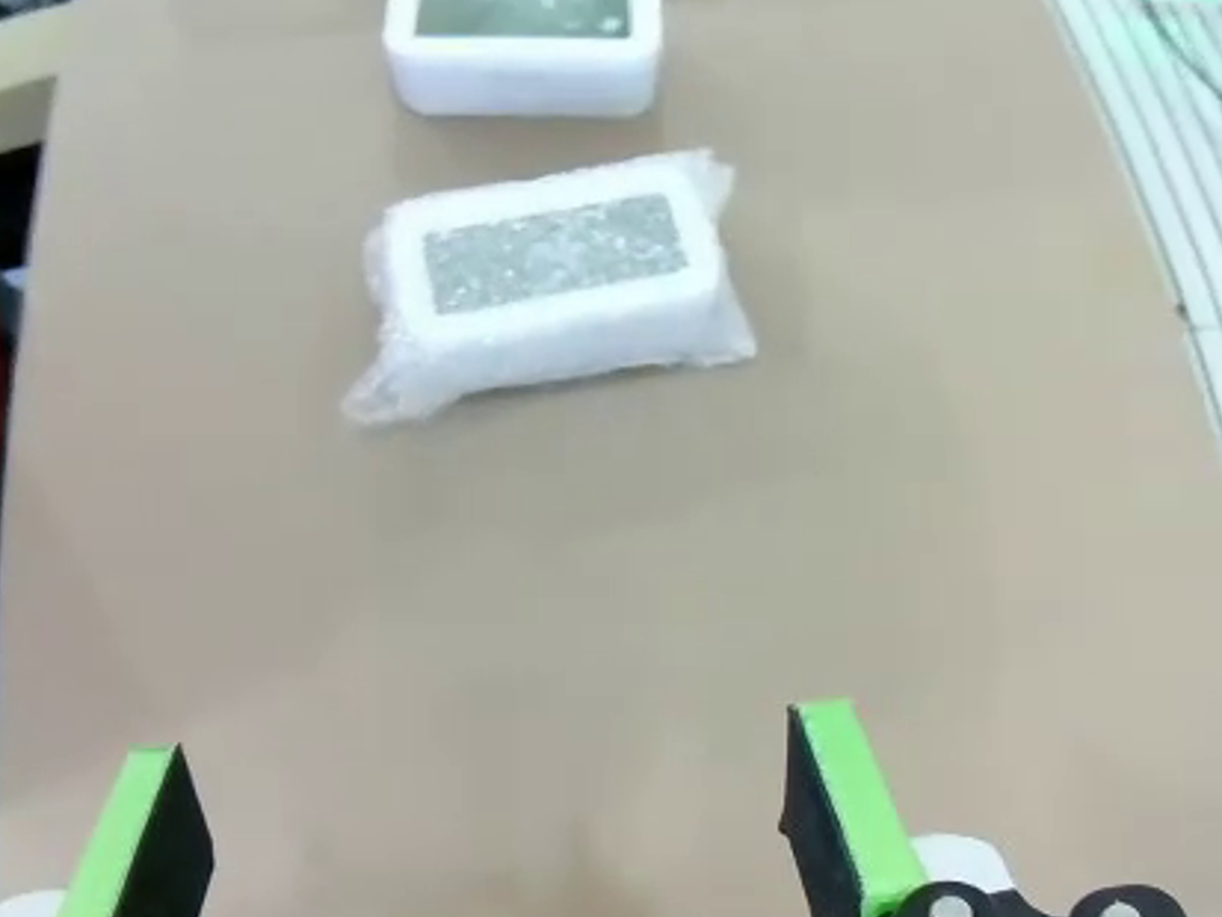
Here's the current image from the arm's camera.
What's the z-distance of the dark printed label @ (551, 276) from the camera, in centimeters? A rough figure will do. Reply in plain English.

Seen from the camera, the dark printed label @ (551, 276) lies at a depth of 44 centimeters.

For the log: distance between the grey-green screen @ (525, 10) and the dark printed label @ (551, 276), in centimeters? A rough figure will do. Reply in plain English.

The distance separating the grey-green screen @ (525, 10) and the dark printed label @ (551, 276) is roughly 16 centimeters.

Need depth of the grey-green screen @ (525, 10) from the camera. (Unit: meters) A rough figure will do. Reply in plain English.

Along the camera's viewing axis, the grey-green screen @ (525, 10) is 0.51 meters out.

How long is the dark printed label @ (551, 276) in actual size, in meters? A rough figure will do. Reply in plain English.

The longest side of the dark printed label @ (551, 276) is approximately 0.11 meters.

